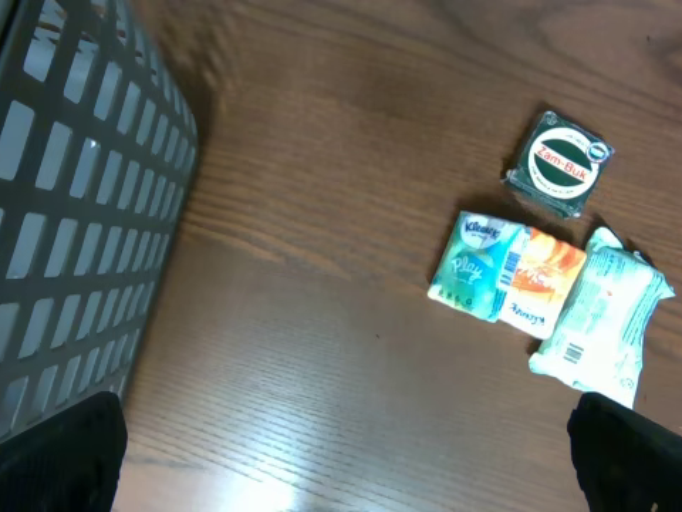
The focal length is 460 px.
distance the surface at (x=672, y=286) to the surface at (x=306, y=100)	34.1 cm
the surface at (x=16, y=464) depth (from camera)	7.0 cm
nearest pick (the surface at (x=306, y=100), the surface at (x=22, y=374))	the surface at (x=22, y=374)
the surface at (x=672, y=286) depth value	37.5 cm
